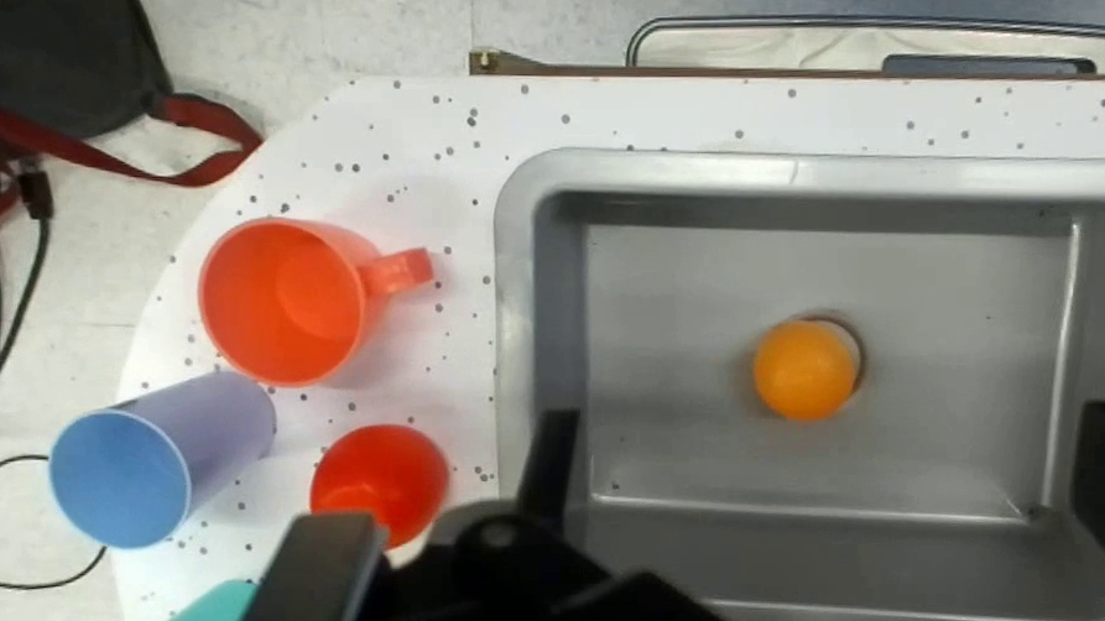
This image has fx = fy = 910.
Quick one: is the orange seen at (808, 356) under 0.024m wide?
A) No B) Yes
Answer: A
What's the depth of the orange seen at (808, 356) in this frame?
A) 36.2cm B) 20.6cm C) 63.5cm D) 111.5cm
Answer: A
